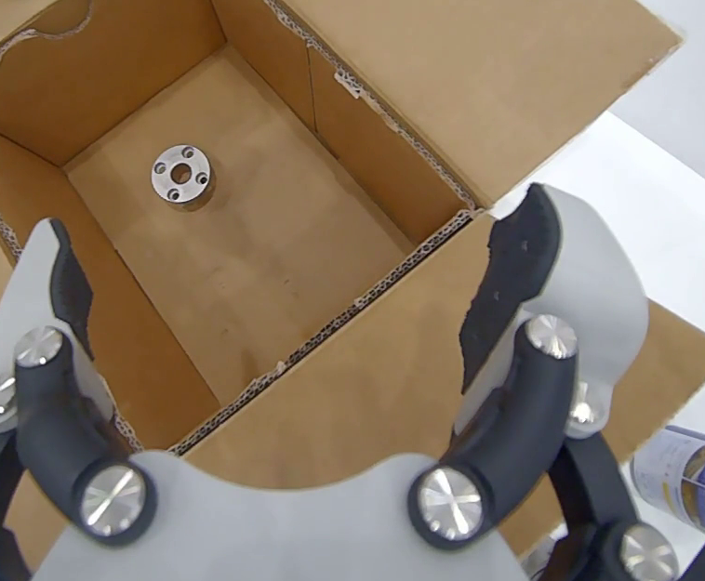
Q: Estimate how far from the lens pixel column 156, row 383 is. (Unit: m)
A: 0.309m.
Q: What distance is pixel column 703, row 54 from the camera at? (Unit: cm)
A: 111.1cm.
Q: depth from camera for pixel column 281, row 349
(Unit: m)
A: 0.394m.
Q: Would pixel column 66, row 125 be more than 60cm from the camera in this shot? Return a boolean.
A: False
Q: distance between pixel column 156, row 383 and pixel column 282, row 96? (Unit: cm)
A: 27.7cm.
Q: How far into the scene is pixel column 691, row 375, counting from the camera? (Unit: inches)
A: 6.4in.
